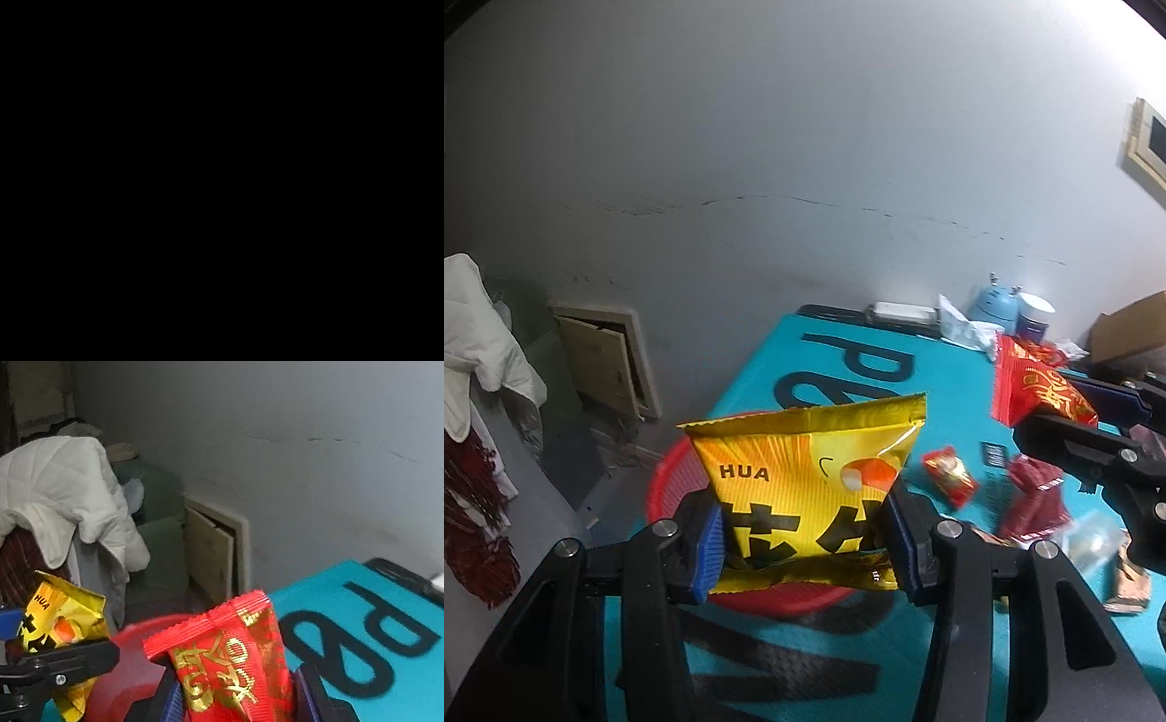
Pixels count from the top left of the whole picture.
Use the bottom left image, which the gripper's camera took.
<question>Now find how far the red snack packet at (235, 691) is from pixel (199, 528). Answer in millimetres.</question>
<answer>1071 mm.</answer>
<question>Now find how far pixel (48, 711) is from pixel (172, 704). Answer in millimetres.</question>
<answer>306 mm.</answer>
<question>Now find how far pixel (86, 364) is from pixel (266, 424). Answer in millimetres.</question>
<answer>2015 mm.</answer>
